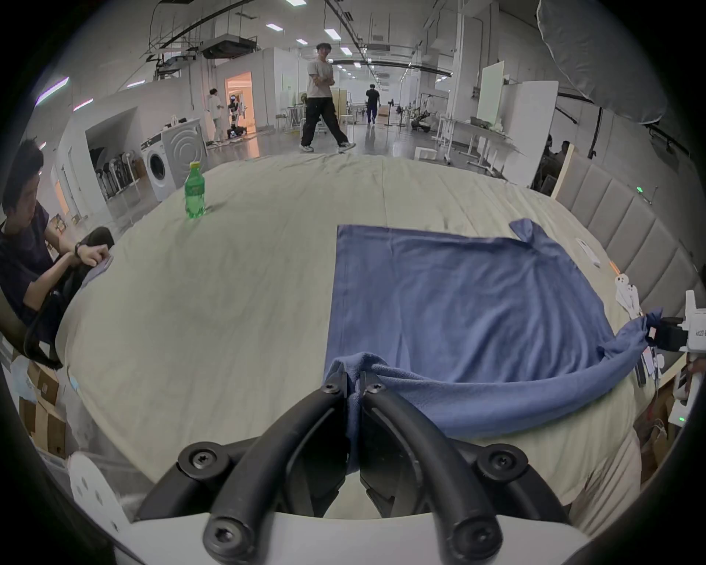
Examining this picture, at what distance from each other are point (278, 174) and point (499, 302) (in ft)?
2.460

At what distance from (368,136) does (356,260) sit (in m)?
5.030

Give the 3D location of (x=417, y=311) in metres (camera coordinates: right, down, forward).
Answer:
(0.086, 0.037, 0.273)

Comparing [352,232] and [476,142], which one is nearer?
[352,232]

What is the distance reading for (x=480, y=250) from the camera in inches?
14.64

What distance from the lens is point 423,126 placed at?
209.64 inches

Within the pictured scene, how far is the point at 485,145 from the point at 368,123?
3.849 m

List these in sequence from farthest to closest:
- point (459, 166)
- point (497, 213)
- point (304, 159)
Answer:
1. point (459, 166)
2. point (304, 159)
3. point (497, 213)

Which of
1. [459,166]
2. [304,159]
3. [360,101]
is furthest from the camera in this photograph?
[360,101]

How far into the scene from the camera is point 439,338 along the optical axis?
246 mm

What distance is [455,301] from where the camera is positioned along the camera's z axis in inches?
11.26

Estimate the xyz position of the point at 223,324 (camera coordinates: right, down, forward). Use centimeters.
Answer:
(-17.6, 5.6, 24.6)

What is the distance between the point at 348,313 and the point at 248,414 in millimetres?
171

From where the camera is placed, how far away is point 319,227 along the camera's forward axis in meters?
0.404

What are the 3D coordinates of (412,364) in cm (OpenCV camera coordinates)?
(6.8, 9.3, 22.3)

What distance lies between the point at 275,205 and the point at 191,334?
1.200 feet

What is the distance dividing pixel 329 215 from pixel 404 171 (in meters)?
0.453

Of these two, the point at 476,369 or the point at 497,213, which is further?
the point at 497,213

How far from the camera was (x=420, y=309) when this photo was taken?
0.276 m

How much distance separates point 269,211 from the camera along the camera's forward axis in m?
0.455

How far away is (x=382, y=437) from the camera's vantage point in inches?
2.63

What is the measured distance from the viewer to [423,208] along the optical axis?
1.584 ft

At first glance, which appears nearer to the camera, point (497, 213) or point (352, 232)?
point (352, 232)
